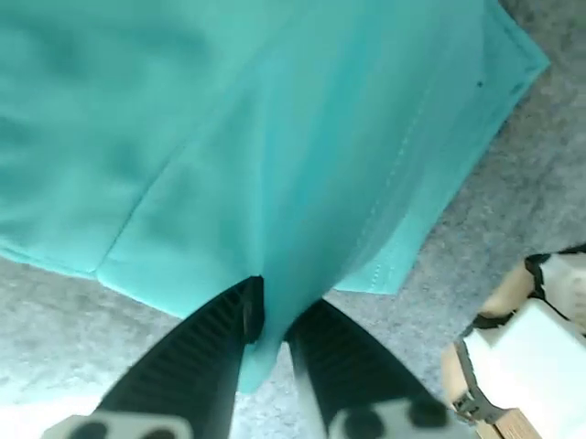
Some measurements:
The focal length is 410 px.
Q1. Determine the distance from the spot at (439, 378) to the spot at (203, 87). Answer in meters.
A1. 0.201

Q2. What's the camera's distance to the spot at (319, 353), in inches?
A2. 4.0

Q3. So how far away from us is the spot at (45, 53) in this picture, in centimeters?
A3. 12.9

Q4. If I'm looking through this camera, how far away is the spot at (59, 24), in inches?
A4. 5.0

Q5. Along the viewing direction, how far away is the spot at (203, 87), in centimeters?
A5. 13.5

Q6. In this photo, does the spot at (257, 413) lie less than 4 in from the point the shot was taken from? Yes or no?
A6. no

